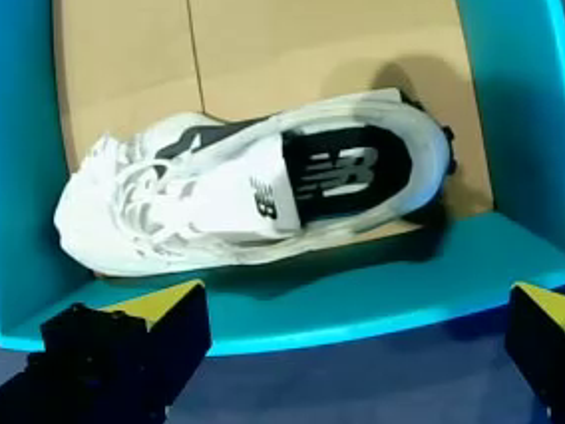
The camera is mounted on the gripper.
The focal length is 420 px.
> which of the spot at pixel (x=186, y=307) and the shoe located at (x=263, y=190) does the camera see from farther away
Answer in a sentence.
Between the shoe located at (x=263, y=190) and the spot at pixel (x=186, y=307), the one that lies farther from the camera is the shoe located at (x=263, y=190).
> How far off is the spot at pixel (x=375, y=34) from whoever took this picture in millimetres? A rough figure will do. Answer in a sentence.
The spot at pixel (x=375, y=34) has a depth from the camera of 288 mm.
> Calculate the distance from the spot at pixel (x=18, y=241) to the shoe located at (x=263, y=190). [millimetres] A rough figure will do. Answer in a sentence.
Measured in 3D, the distance from the spot at pixel (x=18, y=241) to the shoe located at (x=263, y=190) is 205 mm.
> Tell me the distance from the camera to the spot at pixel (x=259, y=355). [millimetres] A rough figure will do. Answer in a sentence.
In this image, the depth of the spot at pixel (x=259, y=355) is roughly 359 mm.
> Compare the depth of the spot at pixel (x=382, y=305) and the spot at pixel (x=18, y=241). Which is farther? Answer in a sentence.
In this photo, of the spot at pixel (x=382, y=305) and the spot at pixel (x=18, y=241), the more distant one is the spot at pixel (x=18, y=241).
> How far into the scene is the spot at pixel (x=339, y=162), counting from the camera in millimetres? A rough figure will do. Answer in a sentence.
The photo places the spot at pixel (x=339, y=162) at a depth of 267 mm.
